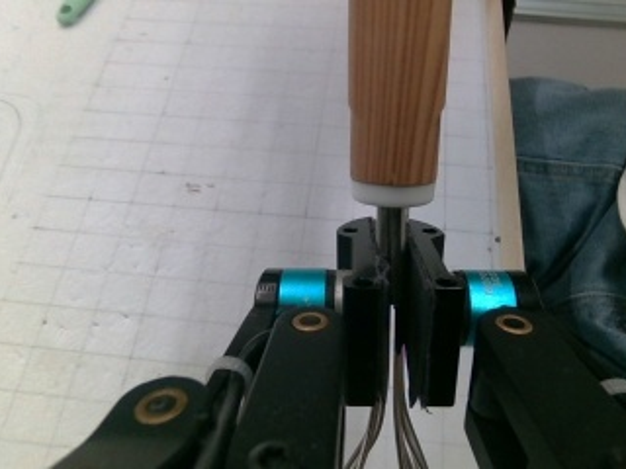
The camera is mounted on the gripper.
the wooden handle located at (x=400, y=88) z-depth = 3.1 inches
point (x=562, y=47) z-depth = 42.7 inches
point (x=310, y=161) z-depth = 9.3 inches
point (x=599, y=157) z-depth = 11.3 inches
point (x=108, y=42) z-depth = 11.3 inches
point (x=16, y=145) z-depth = 10.1 inches
